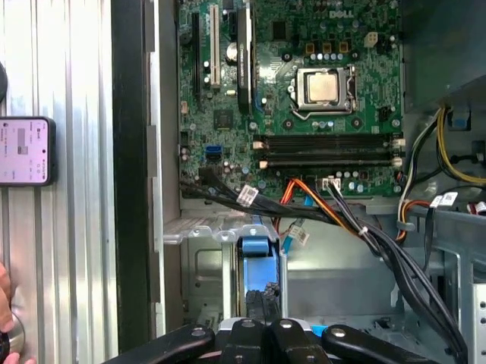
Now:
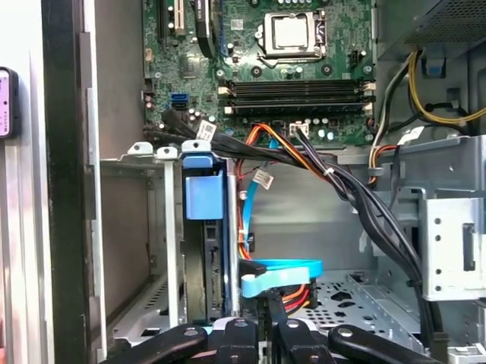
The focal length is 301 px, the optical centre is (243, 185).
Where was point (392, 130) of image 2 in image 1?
[418, 181]
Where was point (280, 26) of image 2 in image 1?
[312, 81]
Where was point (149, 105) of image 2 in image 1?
[184, 157]
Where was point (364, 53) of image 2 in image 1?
[393, 109]
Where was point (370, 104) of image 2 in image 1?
[400, 160]
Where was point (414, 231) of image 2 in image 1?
[440, 280]
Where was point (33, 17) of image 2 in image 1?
[71, 68]
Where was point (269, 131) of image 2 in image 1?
[304, 188]
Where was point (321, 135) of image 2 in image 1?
[351, 187]
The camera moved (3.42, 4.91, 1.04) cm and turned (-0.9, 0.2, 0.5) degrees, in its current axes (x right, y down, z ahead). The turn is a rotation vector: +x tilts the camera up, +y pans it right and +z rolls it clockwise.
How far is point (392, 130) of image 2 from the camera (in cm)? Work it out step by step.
Same point in image 1: (418, 181)
Lens distortion: small
Corrected for the turn = (418, 181) rotated by (0.9, -0.2, -0.5) degrees = (417, 175)
Shift in y = 175 - 130 = 45 px
Pixels from centre = 175 - 185 = -10 px
Depth = (focal length × move down - pixels from centre × move ahead) / shift = (301 × 4.91 - (-10) × 1.04) / 45 = (1477.91 - (-10.4)) / 45 = 1488.31 / 45 = 33.1 cm
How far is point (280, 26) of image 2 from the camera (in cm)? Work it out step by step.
Same point in image 1: (312, 81)
Lens distortion: small
Corrected for the turn = (312, 81) rotated by (0.9, -0.2, -0.5) degrees = (310, 75)
Shift in y = 75 - 26 = 49 px
Pixels from centre = 75 - 185 = -110 px
Depth = (focal length × move down - pixels from centre × move ahead) / shift = (301 × 4.91 - (-110) × 1.04) / 49 = (1477.91 - (-114.4)) / 49 = 1592.31 / 49 = 32.5 cm
